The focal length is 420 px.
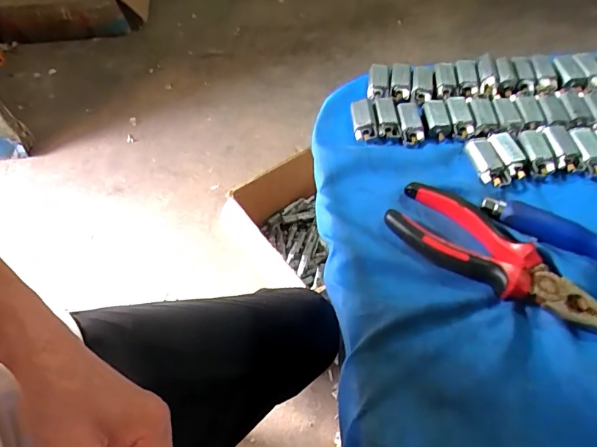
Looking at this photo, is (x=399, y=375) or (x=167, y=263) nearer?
(x=399, y=375)

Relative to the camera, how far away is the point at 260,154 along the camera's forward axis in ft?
3.986

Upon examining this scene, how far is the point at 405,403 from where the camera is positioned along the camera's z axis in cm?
26.3

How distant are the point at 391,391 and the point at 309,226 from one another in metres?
0.803

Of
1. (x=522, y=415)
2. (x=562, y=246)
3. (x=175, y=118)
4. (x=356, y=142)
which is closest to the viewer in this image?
(x=522, y=415)

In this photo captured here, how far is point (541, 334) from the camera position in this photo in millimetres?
288

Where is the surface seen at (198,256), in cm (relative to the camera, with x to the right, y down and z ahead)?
(-25.4, 8.4, 106.4)

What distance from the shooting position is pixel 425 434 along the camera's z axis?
0.834 feet

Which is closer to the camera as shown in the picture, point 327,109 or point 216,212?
point 327,109

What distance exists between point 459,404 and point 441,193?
0.154 meters

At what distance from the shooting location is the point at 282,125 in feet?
4.122

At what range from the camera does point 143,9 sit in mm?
1602

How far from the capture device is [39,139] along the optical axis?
1308 millimetres

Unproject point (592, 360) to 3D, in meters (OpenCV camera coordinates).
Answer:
(0.183, 0.086, 0.277)

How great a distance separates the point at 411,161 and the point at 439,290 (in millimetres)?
122

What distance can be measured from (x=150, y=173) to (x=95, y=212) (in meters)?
0.184

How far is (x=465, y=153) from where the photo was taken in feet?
1.213

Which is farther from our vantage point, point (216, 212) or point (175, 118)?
point (175, 118)

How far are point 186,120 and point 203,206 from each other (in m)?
0.411

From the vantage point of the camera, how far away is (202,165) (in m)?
1.203

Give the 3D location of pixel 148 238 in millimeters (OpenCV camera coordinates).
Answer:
(-398, 39, 1100)

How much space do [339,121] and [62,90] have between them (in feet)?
4.343

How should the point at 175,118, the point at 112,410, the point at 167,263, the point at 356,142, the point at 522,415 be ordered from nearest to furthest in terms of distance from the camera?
the point at 112,410, the point at 522,415, the point at 356,142, the point at 167,263, the point at 175,118
